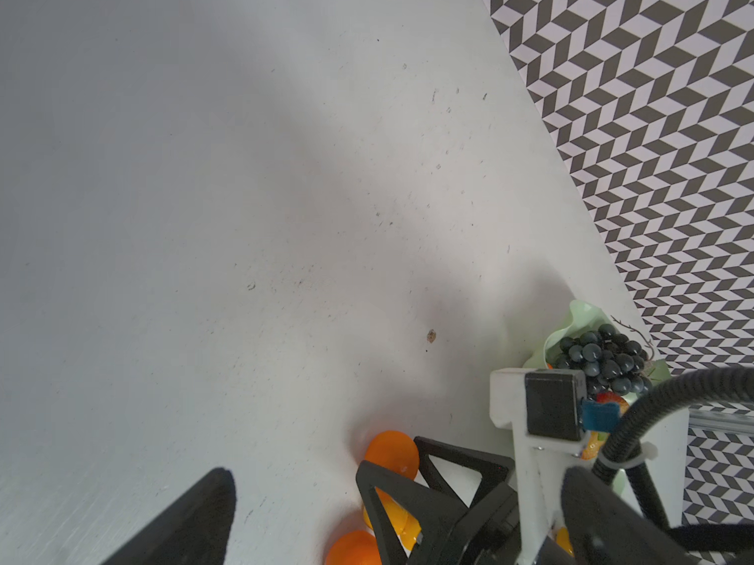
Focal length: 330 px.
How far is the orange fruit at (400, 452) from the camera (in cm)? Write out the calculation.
Real size ~ 3.9 cm
Endpoints: (371, 440), (419, 461)
Apparent size = sqrt((419 - 371)**2 + (461 - 440)**2) = 52 px
Depth = focal length * real size / apparent size = 330 * 3.9 / 52 = 24.8 cm
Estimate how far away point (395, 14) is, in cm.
33.1
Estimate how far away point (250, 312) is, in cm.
22.2
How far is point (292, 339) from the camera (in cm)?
23.7
